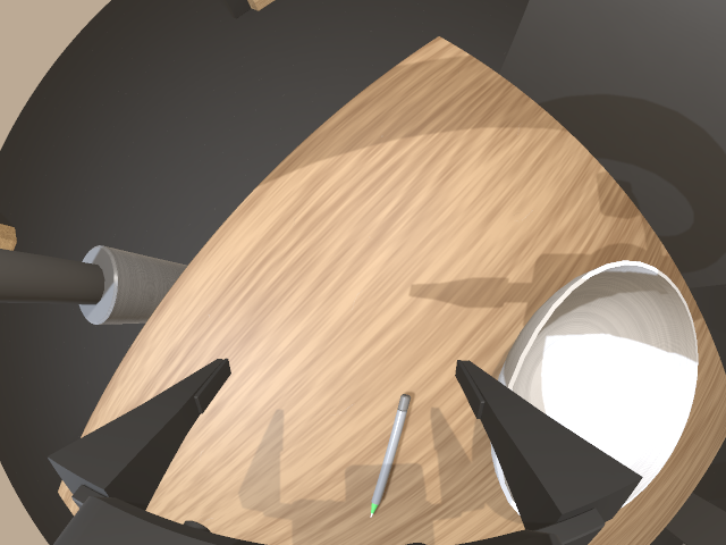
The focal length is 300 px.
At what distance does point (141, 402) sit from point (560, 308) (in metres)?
0.414

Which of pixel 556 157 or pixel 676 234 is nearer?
pixel 556 157

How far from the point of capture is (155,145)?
3.662ft

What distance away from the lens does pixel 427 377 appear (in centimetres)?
23.0

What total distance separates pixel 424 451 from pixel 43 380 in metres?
2.301

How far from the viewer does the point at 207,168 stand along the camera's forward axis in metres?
1.068

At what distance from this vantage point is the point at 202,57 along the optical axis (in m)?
1.163

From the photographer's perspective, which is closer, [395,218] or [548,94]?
[395,218]

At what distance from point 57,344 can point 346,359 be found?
1.952 metres

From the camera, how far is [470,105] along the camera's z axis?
0.827 feet

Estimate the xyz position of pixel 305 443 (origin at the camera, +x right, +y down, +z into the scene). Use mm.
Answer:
(-50, 148, 232)

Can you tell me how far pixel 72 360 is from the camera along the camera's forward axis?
3.450 ft

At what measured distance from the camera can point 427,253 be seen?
0.790 feet

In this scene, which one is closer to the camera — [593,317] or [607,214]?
[593,317]

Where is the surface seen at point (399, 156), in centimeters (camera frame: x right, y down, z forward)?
(3.2, -10.2, 25.2)

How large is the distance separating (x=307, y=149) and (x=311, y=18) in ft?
4.748

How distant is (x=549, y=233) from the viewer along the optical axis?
233mm
